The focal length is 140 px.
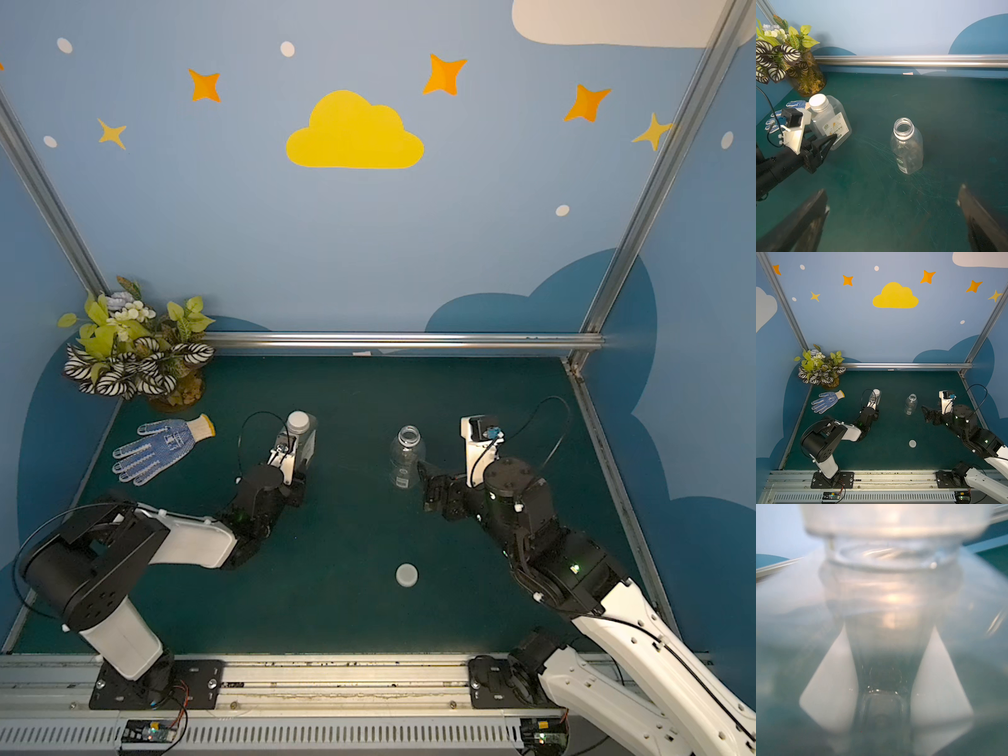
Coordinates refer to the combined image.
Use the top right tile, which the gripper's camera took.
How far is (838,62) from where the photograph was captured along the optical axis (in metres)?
0.723

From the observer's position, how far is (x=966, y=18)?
16.08 inches

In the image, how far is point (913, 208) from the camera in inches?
13.26

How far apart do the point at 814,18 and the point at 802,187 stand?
2.147 ft

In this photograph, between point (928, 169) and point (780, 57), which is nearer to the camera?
point (928, 169)

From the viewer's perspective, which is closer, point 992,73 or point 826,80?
point 992,73

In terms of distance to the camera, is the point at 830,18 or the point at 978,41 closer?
the point at 978,41

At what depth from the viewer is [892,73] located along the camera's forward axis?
26.01 inches

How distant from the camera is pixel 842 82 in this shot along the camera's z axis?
2.337ft

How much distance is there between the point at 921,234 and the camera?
1.005 ft

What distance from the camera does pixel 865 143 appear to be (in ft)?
1.549

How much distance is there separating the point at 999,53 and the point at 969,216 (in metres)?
0.563

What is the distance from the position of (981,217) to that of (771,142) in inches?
27.63

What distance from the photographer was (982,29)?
413 millimetres

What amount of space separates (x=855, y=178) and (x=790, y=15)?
0.777 meters

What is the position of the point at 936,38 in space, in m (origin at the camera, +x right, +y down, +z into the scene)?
(0.200, -0.299, 0.486)

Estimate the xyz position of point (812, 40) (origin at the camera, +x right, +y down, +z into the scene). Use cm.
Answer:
(-28.7, -33.1, 58.7)

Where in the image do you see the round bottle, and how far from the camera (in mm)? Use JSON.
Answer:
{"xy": [907, 146], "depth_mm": 285}

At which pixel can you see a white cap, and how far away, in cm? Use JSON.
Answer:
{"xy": [818, 102], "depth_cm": 34.7}

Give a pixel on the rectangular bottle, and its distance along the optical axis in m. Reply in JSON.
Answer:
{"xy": [839, 126], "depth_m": 0.410}
